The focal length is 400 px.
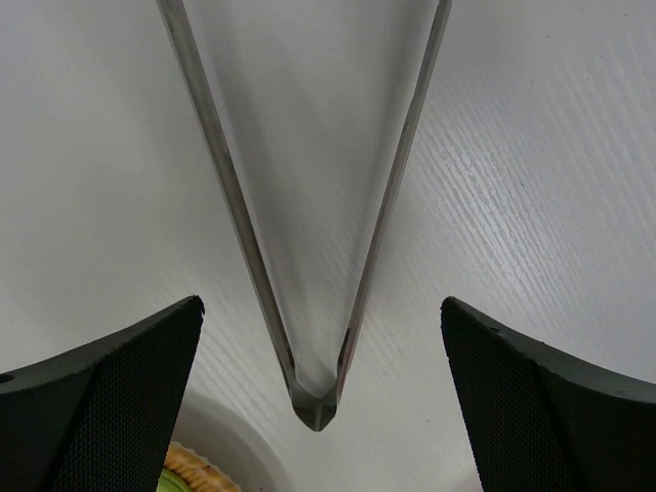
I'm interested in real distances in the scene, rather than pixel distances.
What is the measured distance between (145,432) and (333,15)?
0.540 ft

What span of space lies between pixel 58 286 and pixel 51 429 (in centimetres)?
15.9

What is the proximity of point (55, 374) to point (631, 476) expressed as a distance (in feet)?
0.337

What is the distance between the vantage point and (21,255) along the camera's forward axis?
20.0 cm

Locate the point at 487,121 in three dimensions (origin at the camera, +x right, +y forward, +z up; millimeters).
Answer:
(68, 171, 55)

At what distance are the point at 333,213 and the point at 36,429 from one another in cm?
13.7

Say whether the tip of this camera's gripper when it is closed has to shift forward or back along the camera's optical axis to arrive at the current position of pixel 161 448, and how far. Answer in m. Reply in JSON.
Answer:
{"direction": "back", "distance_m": 0.032}

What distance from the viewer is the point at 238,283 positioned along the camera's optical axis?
19.6cm

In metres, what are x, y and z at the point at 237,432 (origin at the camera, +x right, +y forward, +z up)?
(-0.049, 0.218, -0.100)

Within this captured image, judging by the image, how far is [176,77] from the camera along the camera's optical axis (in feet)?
0.571

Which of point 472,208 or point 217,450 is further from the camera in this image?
point 217,450

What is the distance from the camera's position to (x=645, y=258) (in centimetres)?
18.1

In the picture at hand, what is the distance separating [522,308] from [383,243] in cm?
7.3

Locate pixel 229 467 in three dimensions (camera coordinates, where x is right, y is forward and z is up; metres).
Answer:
(-0.056, 0.224, -0.123)

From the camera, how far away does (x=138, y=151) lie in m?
0.183

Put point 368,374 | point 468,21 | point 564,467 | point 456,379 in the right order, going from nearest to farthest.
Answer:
point 564,467
point 456,379
point 468,21
point 368,374

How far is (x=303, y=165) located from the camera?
180 mm

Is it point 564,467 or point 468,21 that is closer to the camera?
point 564,467

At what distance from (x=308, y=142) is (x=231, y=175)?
0.125 feet

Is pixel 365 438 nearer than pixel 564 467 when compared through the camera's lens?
No

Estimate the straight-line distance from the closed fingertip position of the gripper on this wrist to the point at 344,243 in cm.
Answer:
4.7

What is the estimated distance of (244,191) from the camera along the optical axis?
7.27 inches

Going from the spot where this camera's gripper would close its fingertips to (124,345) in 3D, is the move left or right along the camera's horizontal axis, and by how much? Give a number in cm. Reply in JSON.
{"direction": "left", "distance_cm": 4.6}

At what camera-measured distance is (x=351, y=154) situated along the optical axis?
7.00 inches

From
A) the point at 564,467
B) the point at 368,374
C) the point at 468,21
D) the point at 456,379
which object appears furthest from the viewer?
the point at 368,374

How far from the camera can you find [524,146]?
172 millimetres

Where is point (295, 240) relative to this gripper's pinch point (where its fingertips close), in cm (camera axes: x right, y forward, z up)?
(-1.1, 4.0, 2.4)
